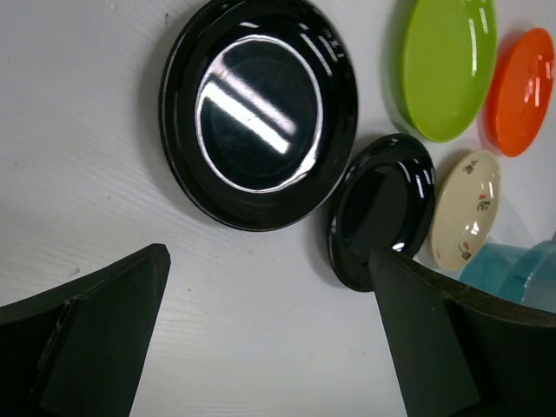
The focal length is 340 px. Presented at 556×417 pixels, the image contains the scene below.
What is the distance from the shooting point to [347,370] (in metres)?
0.374

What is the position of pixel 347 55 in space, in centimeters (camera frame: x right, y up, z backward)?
(4.7, 11.1, -23.8)

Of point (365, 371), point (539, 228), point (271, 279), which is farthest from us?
point (539, 228)

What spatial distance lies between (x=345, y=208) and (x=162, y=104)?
0.175m

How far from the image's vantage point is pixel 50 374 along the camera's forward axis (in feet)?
0.245

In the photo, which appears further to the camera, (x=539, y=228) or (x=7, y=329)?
(x=539, y=228)

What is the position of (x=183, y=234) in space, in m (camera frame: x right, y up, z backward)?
(-0.063, -0.013, -0.221)

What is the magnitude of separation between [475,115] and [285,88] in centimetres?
24.1

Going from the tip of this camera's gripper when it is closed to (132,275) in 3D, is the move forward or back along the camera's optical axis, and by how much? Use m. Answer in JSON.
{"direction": "back", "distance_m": 0.035}

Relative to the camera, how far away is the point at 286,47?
8.75 inches

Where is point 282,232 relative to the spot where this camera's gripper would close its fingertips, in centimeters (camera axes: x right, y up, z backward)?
(0.8, 0.1, -11.9)

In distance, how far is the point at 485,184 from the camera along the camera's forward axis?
43.7 cm

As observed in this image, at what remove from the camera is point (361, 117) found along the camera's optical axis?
0.287 m

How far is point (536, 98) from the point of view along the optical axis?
0.447 m

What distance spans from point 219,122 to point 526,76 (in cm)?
42.1

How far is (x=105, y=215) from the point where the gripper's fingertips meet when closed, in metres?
0.102

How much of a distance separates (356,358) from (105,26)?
1.221 feet

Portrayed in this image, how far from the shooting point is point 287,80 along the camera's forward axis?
0.764 ft

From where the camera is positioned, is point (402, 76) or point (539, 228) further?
point (539, 228)

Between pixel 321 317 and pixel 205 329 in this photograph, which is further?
pixel 321 317

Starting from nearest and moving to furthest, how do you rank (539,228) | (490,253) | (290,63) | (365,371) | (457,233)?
(290,63) < (365,371) < (457,233) < (490,253) < (539,228)

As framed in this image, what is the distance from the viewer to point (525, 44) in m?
0.388

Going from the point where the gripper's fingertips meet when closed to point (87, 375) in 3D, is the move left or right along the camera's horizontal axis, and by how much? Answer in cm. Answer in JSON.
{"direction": "left", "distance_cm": 4.5}

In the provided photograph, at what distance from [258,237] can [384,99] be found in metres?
0.165

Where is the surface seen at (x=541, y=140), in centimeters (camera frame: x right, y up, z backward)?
(40.7, 11.4, -52.4)

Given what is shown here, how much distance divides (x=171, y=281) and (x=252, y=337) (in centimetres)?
9.3

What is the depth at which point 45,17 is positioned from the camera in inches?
6.07
